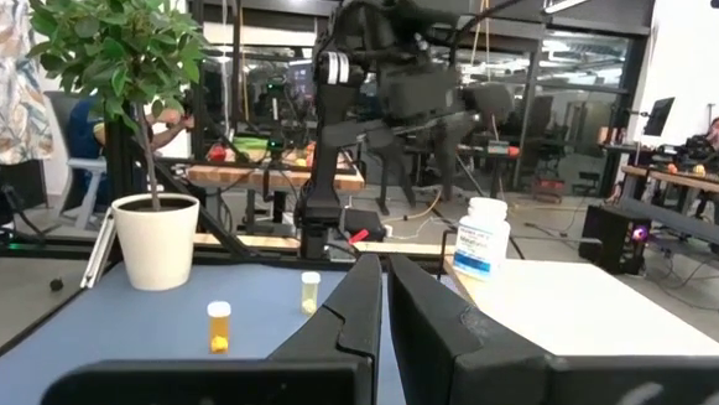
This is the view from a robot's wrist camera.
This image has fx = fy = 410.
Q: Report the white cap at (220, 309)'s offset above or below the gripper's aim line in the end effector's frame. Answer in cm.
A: down: 24.0cm
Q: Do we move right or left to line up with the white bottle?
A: right
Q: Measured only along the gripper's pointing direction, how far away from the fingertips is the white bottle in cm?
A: approx. 29.4cm
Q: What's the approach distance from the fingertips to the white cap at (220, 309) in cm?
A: approx. 33.1cm
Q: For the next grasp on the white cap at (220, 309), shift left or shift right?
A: left
